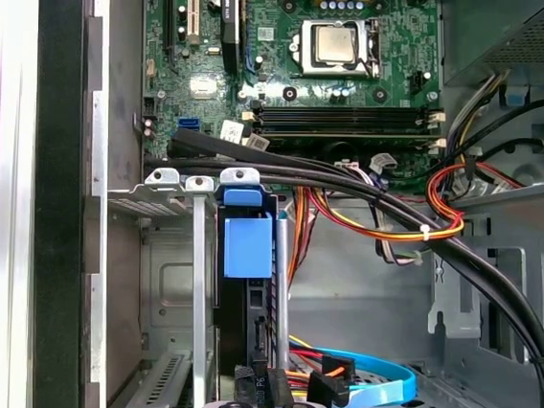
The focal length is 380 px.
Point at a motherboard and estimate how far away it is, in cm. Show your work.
Position in the image: (331, 81)
Opposite edges: (145, 88), (438, 88)
Apparent size = 438 - 145 = 293 px
Actual size ~ 24.2 cm
Distance from the camera = focal length * actual size / apparent size = 380 * 24.2 / 293 = 31.4 cm
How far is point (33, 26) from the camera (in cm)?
33.1
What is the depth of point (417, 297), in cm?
32.1
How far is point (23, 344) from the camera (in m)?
0.32
